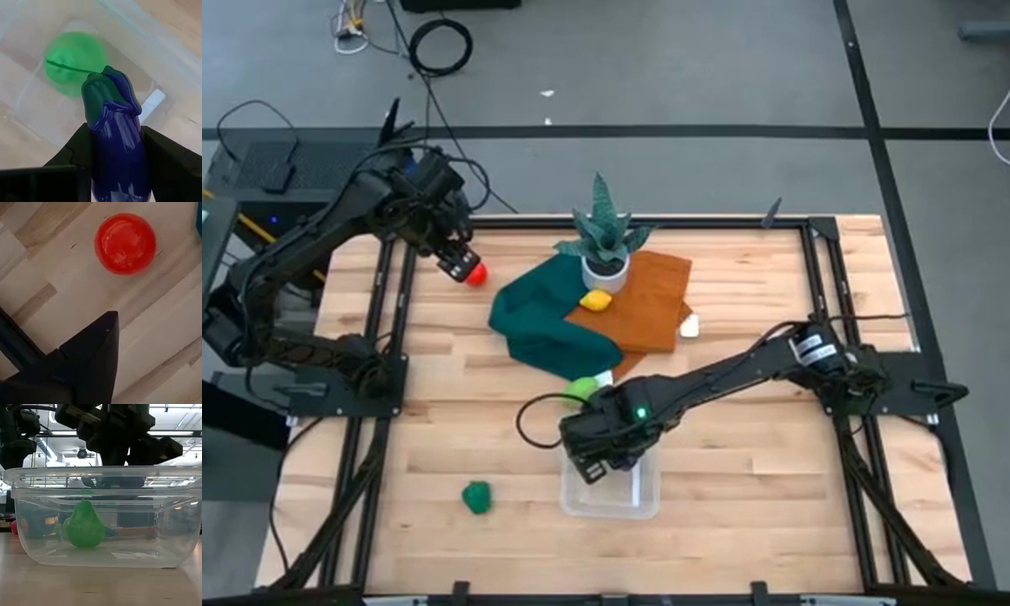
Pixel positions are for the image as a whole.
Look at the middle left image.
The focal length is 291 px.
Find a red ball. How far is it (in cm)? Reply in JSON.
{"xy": [125, 244], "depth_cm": 24.5}
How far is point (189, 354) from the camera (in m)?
0.293
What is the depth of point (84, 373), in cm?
6.4
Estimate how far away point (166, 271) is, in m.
0.286
